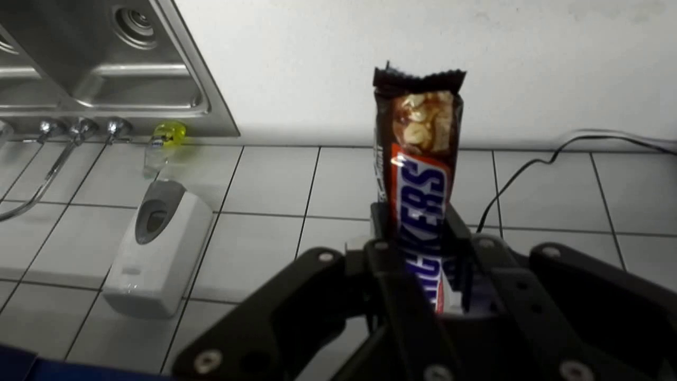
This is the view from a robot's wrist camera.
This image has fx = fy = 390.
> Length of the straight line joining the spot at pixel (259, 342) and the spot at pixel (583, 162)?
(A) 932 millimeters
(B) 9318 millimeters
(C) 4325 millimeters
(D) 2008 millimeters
(A) 932 millimeters
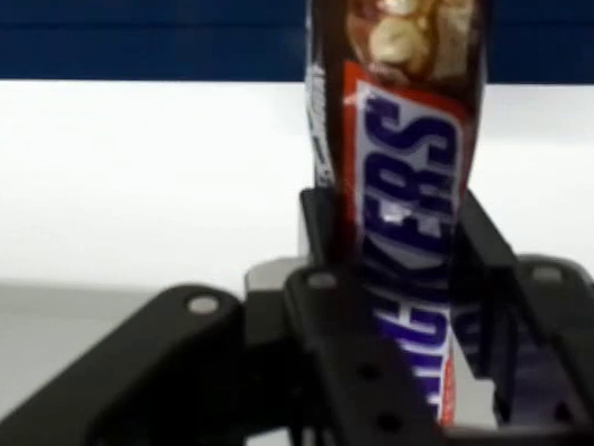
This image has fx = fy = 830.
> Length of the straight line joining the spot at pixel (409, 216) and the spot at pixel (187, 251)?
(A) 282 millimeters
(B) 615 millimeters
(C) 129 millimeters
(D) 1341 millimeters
(A) 282 millimeters
